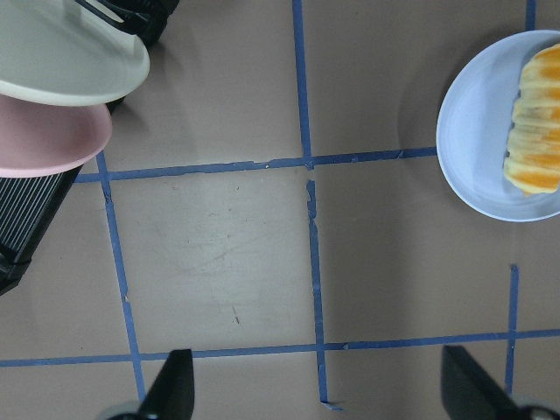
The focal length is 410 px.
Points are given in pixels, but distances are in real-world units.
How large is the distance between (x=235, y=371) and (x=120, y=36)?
0.422 m

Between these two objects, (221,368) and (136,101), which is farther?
(221,368)

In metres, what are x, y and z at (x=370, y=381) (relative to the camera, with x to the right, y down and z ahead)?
(0.116, 0.224, 0.534)

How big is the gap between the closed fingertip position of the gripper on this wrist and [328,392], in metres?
0.424

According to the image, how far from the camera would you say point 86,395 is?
550 millimetres

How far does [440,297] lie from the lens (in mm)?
504

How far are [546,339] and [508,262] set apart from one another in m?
0.119

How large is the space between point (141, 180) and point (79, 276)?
15.1cm

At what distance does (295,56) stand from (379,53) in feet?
0.300

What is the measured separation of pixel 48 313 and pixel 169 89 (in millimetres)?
328

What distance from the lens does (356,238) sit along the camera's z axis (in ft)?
1.608

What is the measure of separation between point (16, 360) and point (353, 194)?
1.627 feet

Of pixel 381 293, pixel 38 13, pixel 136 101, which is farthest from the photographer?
pixel 381 293

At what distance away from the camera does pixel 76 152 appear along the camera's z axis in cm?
37.5

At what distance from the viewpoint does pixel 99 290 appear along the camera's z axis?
1.687 feet

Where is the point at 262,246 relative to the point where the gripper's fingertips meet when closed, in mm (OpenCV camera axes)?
(-37, -15, 335)

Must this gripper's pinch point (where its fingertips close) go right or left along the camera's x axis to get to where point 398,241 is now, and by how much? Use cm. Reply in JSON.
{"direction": "right", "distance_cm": 12.8}

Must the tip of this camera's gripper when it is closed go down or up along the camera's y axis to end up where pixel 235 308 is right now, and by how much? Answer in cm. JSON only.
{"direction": "down", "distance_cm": 6.5}

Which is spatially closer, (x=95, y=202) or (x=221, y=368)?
(x=95, y=202)

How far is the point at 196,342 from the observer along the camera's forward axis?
528mm

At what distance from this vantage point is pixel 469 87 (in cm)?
43.9

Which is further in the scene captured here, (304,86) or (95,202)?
(95,202)

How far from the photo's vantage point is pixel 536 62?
1.347 feet

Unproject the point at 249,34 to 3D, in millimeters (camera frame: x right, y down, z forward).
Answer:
(-35, -192, 441)

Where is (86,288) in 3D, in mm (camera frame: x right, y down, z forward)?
(-249, 97, 514)

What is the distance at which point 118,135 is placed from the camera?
469mm

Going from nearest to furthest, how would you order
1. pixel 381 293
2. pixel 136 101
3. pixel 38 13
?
pixel 38 13
pixel 136 101
pixel 381 293
